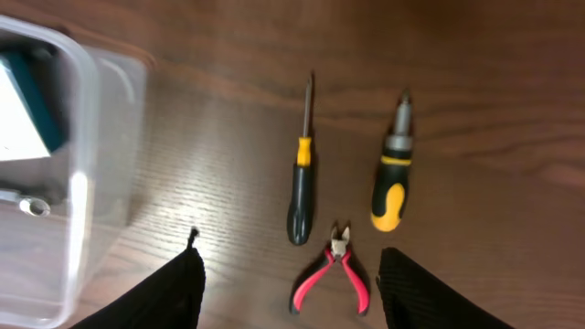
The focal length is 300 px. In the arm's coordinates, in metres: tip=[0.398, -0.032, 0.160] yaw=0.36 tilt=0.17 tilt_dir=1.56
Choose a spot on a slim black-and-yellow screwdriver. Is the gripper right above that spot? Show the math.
Slim black-and-yellow screwdriver: at (301, 184)
Where the gripper would land: (279, 149)
Error right in the image ≈ 0.019 m
Error up in the image ≈ -0.027 m
Image right, in the arm's axes = (cos(yaw), sin(yaw)) = (cos(0.36), sin(0.36)) = (0.936, 0.352)
Image up, in the arm's axes = (-sin(yaw), cos(yaw)) = (-0.352, 0.936)
Move = error right · image right + error up · image up = 0.019 · (0.936, 0.352) + (-0.027) · (-0.352, 0.936) = (0.027, -0.019) m
New position = tip + move = (0.398, -0.032) + (0.027, -0.019) = (0.425, -0.051) m
Length of the move = √(0.027² + (-0.019)²) = 0.033 m
Lined up (within 0.02 m)? 0.033 ≥ 0.02, so no
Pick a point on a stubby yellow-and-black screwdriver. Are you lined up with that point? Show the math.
Stubby yellow-and-black screwdriver: at (392, 178)
Where the gripper would land: (279, 149)
Error right in the image ≈ 0.094 m
Error up in the image ≈ -0.019 m
Image right, in the arm's axes = (cos(yaw), sin(yaw)) = (cos(0.36), sin(0.36)) = (0.936, 0.352)
Image up, in the arm's axes = (-sin(yaw), cos(yaw)) = (-0.352, 0.936)
Move = error right · image right + error up · image up = 0.094 · (0.936, 0.352) + (-0.019) · (-0.352, 0.936) = (0.095, 0.015) m
New position = tip + move = (0.398, -0.032) + (0.095, 0.015) = (0.493, -0.017) m
Length of the move = √(0.095² + 0.015²) = 0.096 m
Lined up (within 0.02 m)? 0.096 ≥ 0.02, so no
